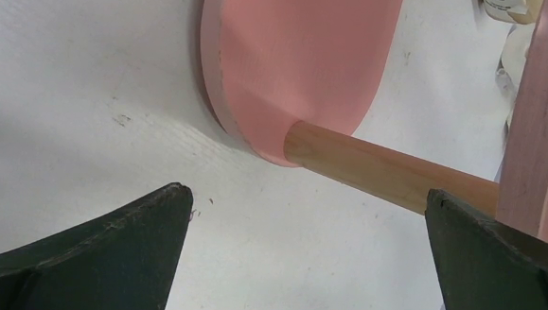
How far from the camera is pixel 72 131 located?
0.687 feet

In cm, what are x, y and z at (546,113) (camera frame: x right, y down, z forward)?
(8.0, -1.2, 11.1)

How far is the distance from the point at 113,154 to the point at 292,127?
11.2 centimetres

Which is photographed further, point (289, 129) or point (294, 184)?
point (294, 184)

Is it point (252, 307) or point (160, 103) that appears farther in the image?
point (252, 307)

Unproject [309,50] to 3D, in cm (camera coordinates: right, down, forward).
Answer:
(2.4, -7.0, 27.1)

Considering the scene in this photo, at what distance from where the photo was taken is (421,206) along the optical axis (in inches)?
8.38

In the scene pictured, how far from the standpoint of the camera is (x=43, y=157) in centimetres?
20.4

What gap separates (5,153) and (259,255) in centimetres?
20.2

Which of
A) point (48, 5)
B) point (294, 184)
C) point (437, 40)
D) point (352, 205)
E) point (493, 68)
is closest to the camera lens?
point (48, 5)

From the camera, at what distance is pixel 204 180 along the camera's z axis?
277mm

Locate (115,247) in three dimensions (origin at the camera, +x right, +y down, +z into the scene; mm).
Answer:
(-37, 22, 101)

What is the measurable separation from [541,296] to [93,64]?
205mm

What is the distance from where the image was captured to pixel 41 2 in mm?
184

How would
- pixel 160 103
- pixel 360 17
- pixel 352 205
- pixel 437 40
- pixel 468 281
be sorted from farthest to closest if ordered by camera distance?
pixel 437 40
pixel 352 205
pixel 360 17
pixel 160 103
pixel 468 281

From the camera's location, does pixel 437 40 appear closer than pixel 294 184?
No

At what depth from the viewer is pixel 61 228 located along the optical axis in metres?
0.220

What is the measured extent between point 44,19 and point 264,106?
0.120 m

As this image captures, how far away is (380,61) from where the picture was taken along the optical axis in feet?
1.105

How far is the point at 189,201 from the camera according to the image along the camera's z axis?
0.156 meters

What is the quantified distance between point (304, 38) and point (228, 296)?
20.5 cm

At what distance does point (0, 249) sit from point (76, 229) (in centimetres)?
12.8

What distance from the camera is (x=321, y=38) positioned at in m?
0.276
